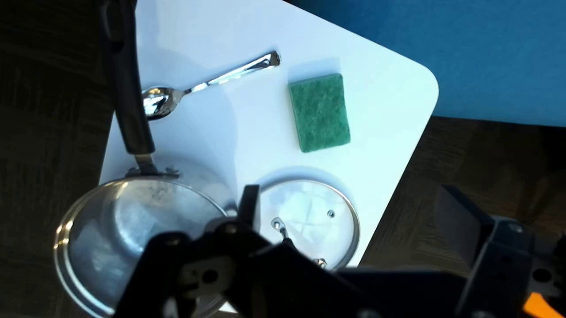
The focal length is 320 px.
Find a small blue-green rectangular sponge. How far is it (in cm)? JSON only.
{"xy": [321, 112], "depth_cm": 38.4}
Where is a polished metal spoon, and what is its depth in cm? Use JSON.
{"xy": [221, 78], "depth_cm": 35.8}
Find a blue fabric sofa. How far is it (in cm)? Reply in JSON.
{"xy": [499, 58], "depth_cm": 56.3}
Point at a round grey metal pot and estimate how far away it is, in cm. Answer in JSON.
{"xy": [128, 229], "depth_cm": 37.5}
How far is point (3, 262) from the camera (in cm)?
103.1
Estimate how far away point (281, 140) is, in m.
0.397
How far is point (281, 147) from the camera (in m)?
0.400
